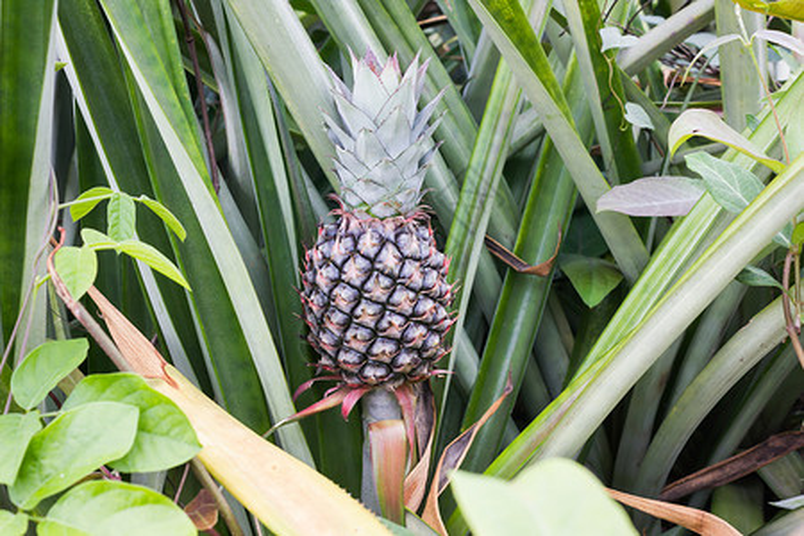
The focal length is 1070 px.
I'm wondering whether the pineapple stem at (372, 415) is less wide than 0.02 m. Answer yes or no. No
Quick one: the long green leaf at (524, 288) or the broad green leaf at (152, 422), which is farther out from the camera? The long green leaf
